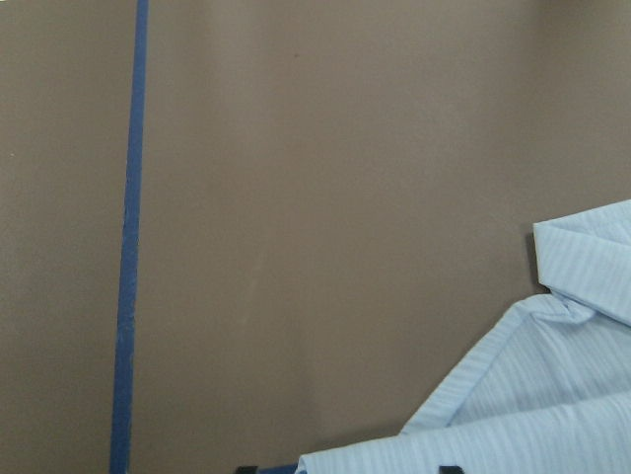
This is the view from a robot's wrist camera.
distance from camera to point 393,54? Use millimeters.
approx. 347 mm
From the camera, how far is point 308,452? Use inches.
approx. 8.9 in
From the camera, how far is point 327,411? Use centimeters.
approx. 23.4 cm
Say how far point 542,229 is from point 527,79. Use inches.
approx. 5.0 in
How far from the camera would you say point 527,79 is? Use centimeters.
approx. 33.0 cm
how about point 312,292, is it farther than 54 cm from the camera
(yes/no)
no
